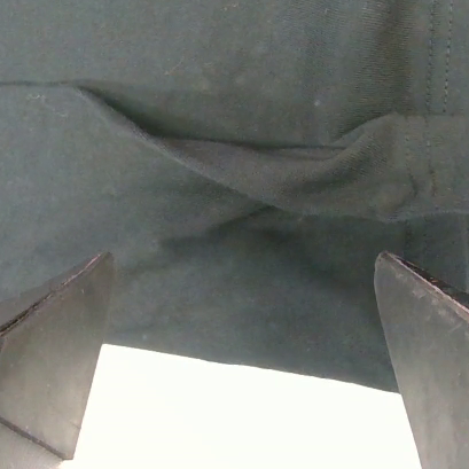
Question: Estimate how far from the lens the stitched hem at (445, 56) is. Measure in inches.
Answer: 5.4 inches

Question: left/right distance from the fingertips to the stitched hem at (445, 56)
Measure in inches.
Answer: Right: 2.4 inches

